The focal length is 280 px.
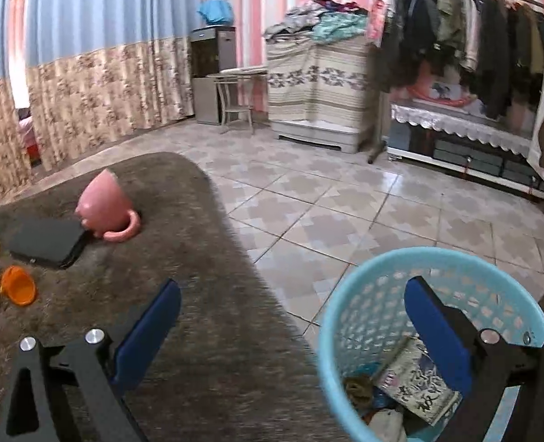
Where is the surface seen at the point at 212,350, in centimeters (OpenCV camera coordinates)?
(-4.7, 10.1, 19.5)

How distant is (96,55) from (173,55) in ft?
2.782

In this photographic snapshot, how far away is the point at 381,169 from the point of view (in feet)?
5.457

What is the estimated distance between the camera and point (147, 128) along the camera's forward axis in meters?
2.530

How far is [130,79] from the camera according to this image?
2149mm

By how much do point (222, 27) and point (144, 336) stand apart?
2878 millimetres

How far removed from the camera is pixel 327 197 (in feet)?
4.554

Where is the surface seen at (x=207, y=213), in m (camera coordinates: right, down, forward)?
(-0.088, -0.009, 0.369)

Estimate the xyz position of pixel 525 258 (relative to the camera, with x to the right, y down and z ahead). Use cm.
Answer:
(116.4, 20.8, 86.7)

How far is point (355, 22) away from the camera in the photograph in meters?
1.400

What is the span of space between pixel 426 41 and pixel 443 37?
0.118 meters

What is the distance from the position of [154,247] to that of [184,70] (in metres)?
2.895

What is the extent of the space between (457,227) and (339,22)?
4.758 feet

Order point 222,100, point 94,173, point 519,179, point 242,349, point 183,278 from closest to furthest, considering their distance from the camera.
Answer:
point 242,349 → point 183,278 → point 94,173 → point 519,179 → point 222,100

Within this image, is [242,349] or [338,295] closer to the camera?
[242,349]

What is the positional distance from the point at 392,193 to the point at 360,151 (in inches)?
25.36

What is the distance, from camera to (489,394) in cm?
4.2

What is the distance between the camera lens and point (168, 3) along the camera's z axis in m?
2.003

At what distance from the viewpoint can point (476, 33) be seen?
0.951 m

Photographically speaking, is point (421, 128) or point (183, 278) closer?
point (183, 278)

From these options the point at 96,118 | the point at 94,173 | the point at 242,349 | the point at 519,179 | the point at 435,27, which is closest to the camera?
the point at 242,349

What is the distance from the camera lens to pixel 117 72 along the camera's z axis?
2.012 m

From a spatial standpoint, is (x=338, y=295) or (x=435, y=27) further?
(x=435, y=27)
